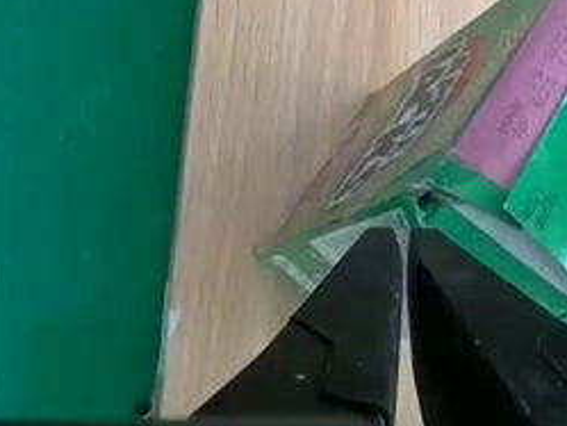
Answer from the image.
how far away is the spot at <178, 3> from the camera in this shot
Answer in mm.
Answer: 286mm
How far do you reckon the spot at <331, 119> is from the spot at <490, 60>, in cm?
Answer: 11cm
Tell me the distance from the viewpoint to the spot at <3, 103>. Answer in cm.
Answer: 26cm
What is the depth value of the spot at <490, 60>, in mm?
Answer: 143mm
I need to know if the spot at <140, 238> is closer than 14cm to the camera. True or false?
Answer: False
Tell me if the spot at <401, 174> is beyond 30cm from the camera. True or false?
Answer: False
